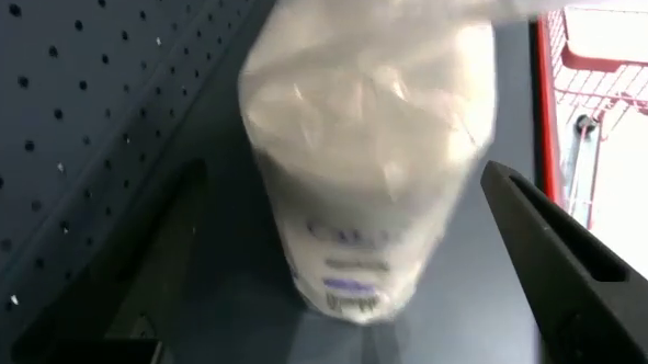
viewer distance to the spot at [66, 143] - 23.8 centimetres
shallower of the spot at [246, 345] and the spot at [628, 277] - the spot at [628, 277]
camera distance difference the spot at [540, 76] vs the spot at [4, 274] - 8.1 centimetres
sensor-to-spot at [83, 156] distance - 25.1 centimetres
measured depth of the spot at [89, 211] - 25.9 centimetres
